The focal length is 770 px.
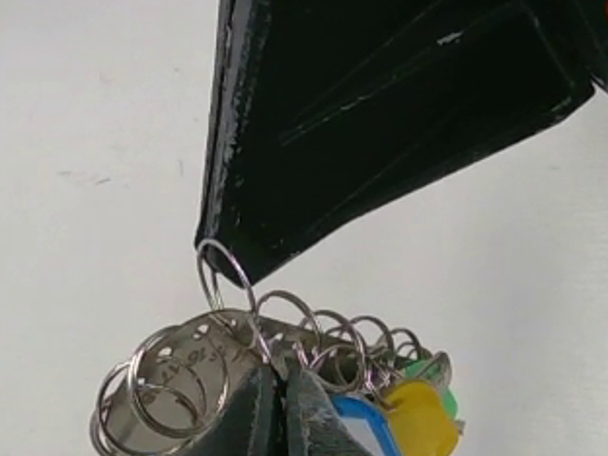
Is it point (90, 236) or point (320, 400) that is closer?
point (320, 400)

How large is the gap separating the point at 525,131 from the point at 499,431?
26.6 centimetres

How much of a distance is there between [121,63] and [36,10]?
0.470ft

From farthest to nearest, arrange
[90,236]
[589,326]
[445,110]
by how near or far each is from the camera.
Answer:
[90,236] > [589,326] > [445,110]

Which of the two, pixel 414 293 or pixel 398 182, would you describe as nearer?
pixel 398 182

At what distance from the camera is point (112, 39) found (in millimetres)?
646

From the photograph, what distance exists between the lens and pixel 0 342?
0.531 meters

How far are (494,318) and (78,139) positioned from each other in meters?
0.359

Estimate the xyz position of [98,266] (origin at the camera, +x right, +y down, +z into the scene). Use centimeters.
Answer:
(-14.3, 2.7, 53.1)

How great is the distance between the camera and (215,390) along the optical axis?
0.165 m

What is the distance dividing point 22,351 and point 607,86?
472 mm

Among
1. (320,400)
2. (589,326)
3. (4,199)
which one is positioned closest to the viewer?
(320,400)

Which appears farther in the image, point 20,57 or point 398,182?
point 20,57

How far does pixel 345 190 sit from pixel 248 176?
20mm

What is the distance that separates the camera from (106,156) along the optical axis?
58.1 centimetres

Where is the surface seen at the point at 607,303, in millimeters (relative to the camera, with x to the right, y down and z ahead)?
(154, 39, 389)

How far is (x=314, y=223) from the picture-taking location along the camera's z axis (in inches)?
6.24

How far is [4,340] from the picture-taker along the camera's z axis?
20.92 inches

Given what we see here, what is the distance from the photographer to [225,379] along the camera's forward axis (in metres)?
0.165

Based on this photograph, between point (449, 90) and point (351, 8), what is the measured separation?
25mm

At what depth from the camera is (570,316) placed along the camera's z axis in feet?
1.286

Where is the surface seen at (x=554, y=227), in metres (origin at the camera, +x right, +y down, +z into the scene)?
(0.136, 0.000, 0.420)

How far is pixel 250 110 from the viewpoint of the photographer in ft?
0.462
